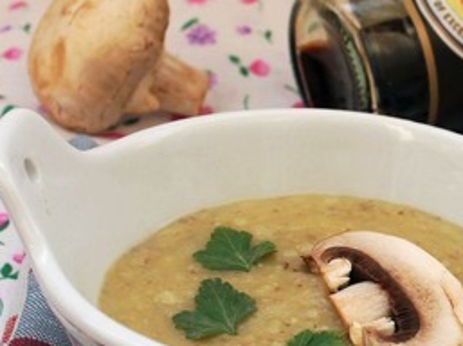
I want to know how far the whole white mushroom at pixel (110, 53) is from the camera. 74.8 cm
